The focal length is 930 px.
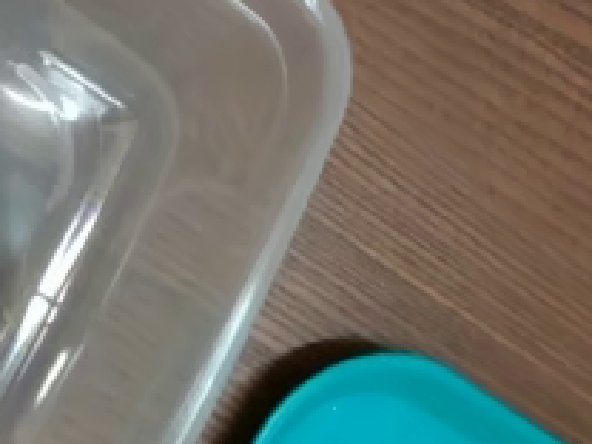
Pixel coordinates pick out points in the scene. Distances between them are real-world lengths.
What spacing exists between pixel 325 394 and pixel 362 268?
4.2 centimetres

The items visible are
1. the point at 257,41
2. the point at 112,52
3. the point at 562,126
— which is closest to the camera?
the point at 257,41

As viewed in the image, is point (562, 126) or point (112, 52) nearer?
point (112, 52)

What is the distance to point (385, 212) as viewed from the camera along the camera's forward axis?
31.1 cm

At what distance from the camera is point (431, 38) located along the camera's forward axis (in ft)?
1.040

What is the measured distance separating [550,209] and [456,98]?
0.173 feet

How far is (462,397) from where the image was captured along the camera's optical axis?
311 millimetres

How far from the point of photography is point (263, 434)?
0.276 meters

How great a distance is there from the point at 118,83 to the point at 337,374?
110 millimetres

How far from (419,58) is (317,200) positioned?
0.057 metres

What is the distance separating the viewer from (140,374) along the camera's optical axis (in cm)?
27.2

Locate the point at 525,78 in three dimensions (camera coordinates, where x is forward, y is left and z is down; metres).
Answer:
(0.334, -0.073, -0.046)

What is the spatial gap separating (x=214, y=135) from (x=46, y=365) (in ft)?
0.279

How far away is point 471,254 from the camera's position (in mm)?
326

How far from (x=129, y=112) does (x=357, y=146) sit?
2.98 inches

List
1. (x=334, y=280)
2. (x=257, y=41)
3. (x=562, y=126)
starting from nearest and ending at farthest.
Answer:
1. (x=257, y=41)
2. (x=334, y=280)
3. (x=562, y=126)

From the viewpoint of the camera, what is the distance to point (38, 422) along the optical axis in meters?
0.257

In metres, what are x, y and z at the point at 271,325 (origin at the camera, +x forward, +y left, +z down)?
(0.292, 0.008, 0.033)

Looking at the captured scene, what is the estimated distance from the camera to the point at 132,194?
0.889ft

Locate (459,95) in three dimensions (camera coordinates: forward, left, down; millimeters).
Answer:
(322, -51, -40)

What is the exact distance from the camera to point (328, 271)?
30.1cm
